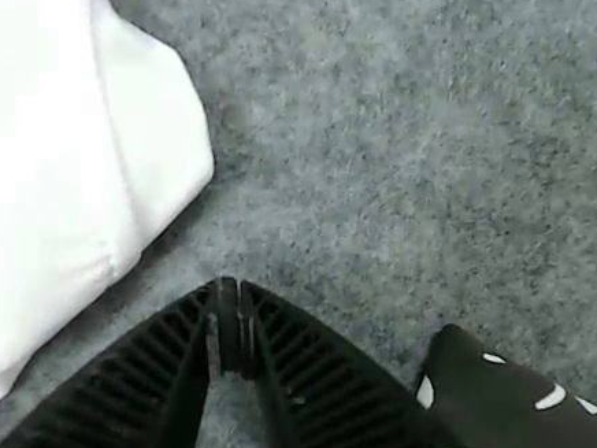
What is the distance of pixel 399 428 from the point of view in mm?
91

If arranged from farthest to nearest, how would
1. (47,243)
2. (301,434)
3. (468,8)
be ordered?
(468,8) → (47,243) → (301,434)

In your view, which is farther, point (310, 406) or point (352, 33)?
point (352, 33)

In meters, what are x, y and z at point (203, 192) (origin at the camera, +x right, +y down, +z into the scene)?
(-0.024, -0.008, 0.155)

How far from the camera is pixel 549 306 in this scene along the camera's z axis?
6.85 inches

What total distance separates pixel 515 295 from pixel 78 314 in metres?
0.11

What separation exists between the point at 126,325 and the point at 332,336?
62mm

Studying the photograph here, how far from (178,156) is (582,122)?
111 millimetres

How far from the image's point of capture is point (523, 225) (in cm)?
17.2

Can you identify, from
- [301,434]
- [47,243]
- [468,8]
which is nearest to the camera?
[301,434]

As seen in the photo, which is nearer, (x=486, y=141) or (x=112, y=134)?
(x=112, y=134)

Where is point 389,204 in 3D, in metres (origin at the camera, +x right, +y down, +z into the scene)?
(0.024, -0.005, 0.164)

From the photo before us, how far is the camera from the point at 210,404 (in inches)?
6.20

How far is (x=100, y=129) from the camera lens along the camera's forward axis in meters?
0.13

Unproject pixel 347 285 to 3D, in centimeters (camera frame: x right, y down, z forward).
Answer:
(1.3, 1.6, 16.3)

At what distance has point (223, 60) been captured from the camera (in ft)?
0.50

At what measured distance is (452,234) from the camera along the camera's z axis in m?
0.17

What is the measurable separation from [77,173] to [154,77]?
27mm

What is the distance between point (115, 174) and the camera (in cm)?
13.3

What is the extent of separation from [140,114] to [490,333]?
108mm

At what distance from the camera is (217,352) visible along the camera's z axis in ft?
0.41

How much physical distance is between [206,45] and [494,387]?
0.10m

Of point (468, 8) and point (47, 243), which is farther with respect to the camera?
point (468, 8)
